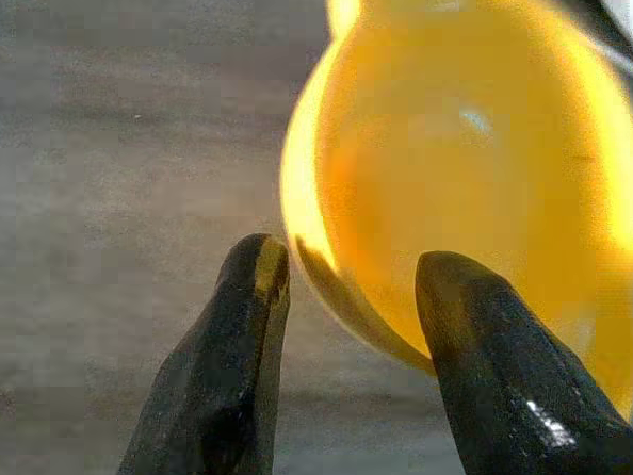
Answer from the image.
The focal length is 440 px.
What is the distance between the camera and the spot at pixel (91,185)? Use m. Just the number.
0.136
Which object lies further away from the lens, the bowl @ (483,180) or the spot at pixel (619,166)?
bowl @ (483,180)
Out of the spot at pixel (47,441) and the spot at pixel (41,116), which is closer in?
spot at pixel (47,441)
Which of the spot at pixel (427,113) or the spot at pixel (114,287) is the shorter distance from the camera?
spot at pixel (114,287)
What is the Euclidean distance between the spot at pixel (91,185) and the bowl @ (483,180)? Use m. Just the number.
0.136
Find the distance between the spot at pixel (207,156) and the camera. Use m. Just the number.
0.152
